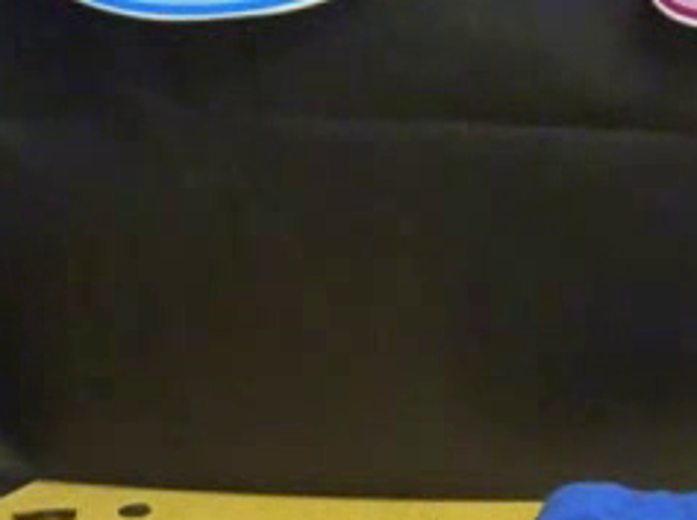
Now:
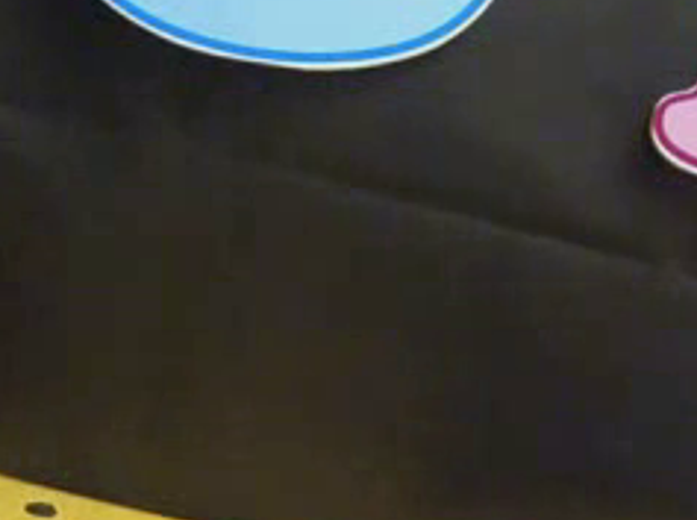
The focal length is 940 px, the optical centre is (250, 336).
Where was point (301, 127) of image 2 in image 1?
[296, 73]
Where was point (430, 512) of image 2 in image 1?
[543, 436]
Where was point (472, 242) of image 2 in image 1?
[500, 153]
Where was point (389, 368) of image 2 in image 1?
[453, 300]
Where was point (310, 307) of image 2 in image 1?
[355, 252]
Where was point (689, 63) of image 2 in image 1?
out of view
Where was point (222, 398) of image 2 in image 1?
[293, 362]
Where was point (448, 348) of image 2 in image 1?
[507, 267]
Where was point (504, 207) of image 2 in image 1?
[523, 110]
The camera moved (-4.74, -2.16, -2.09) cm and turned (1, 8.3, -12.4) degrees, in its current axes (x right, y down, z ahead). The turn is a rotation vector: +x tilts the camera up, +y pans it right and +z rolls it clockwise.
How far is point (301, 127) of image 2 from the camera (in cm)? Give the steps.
In image 1: (296, 73)
Lens distortion: too large to triangulate
Depth: about 57.7 cm
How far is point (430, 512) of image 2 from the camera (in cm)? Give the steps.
In image 1: (543, 436)
Lens distortion: too large to triangulate
Depth: about 64.0 cm
